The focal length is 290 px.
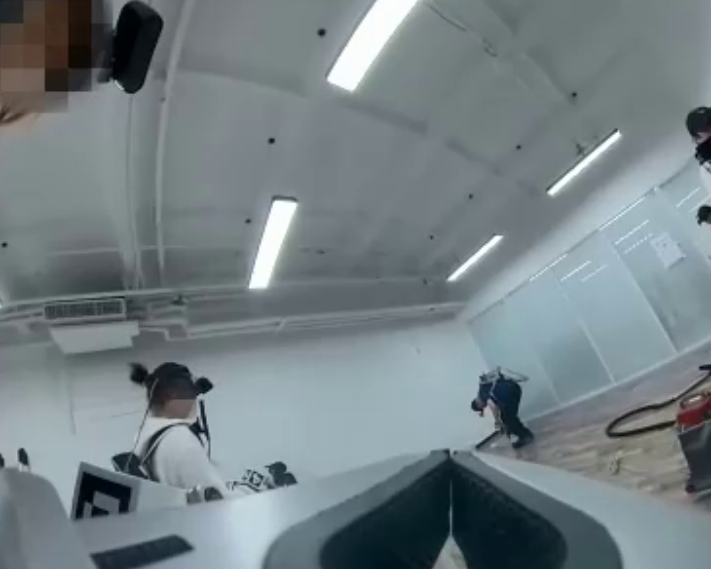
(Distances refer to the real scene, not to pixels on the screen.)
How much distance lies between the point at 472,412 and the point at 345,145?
4939 millimetres

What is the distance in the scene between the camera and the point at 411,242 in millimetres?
5377

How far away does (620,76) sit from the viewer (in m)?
2.593

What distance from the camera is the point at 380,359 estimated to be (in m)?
4.977

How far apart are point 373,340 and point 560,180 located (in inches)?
153.68

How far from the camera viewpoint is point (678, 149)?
8.170 feet

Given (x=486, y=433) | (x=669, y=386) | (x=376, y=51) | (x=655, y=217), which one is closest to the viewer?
(x=376, y=51)

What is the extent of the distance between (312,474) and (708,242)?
21.414 feet

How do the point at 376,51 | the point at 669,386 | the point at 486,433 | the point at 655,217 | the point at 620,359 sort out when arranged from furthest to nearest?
1. the point at 486,433
2. the point at 620,359
3. the point at 655,217
4. the point at 669,386
5. the point at 376,51

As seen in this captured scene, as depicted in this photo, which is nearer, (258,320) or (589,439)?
(589,439)

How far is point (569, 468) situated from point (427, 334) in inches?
154.58

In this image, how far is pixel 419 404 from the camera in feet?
15.507

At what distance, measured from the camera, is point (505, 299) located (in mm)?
5278

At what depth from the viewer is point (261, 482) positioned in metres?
1.142

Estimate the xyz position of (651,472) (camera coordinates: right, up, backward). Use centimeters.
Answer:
(178.0, -119.4, -99.3)

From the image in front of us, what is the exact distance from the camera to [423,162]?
3771mm

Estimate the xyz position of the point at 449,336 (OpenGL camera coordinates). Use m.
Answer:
(1.925, -1.079, -5.868)

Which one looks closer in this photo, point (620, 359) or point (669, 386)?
point (669, 386)

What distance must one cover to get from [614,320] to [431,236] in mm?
3614

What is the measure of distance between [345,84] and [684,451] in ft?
8.865

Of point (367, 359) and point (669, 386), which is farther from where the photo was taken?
point (367, 359)

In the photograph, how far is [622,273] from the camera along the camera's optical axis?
3.374 m

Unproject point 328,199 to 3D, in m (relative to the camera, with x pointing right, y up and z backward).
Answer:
(-0.377, 1.102, -3.936)
